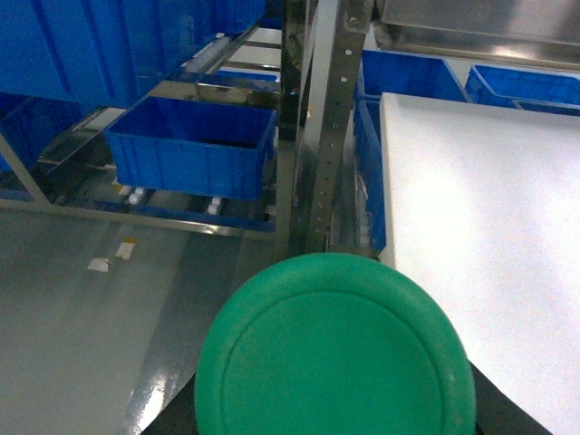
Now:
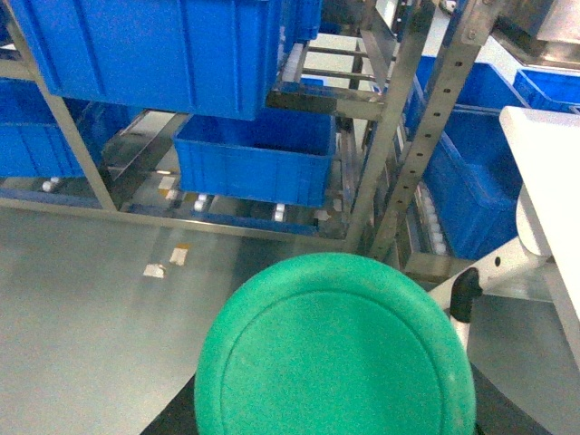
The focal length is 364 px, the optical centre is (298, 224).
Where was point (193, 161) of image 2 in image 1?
[126, 155]
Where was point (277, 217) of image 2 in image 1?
[211, 211]
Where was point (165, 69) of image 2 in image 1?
[26, 56]
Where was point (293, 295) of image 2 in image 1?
moved
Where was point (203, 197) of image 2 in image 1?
[140, 190]
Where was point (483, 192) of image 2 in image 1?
hidden
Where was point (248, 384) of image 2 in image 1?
moved
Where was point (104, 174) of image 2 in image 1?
[36, 168]
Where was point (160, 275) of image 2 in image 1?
[105, 269]
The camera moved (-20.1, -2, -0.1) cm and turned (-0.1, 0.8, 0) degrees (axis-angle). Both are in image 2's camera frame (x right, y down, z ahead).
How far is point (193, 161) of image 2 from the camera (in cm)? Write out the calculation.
Same point in image 1: (126, 155)
Lens distortion: small
With the camera's turn undone = (126, 155) rotated by (0.1, -0.8, 0) degrees = (120, 154)
Shift in x = 120 - 193 = -73 px
Pixels from centre = 120 - 298 = -178 px
Depth = (focal length * move right - pixels from centre * move ahead) / shift = (364 * (-20.1) - (-178) * (-0.1)) / (-73) = (-7316.4 - 17.8) / (-73) = -7334.2 / (-73) = 100.5 cm
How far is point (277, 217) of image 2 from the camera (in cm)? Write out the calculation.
Same point in image 1: (211, 211)
Lens distortion: small
With the camera's turn undone = (211, 211) rotated by (0.1, -0.8, 0) degrees = (206, 210)
Shift in x = 206 - 277 = -71 px
Pixels from centre = 206 - 298 = -92 px
Depth = (focal length * move right - pixels from centre * move ahead) / shift = (364 * (-20.1) - (-92) * (-0.1)) / (-71) = (-7316.4 - 9.2) / (-71) = -7325.6 / (-71) = 103.2 cm
